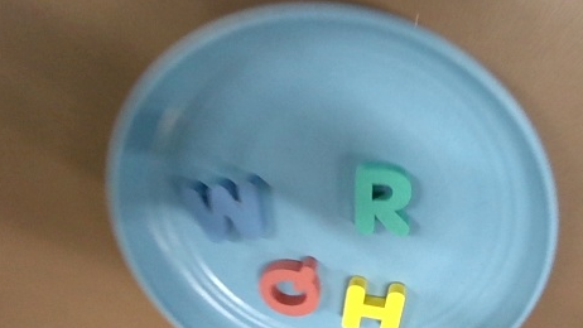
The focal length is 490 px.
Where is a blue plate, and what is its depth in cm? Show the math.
Location: (290, 93)
Opposite edges: (130, 97), (535, 300)
Apparent span = √((535 − 130)² + (300 − 97)²) = 453 px
Real span ≈ 19.4 cm
Depth = focal length × real span / apparent span = 490 × 19.4 / 453 = 21.0 cm
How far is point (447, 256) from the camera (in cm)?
23.8
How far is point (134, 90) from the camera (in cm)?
22.0
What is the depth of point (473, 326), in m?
0.242
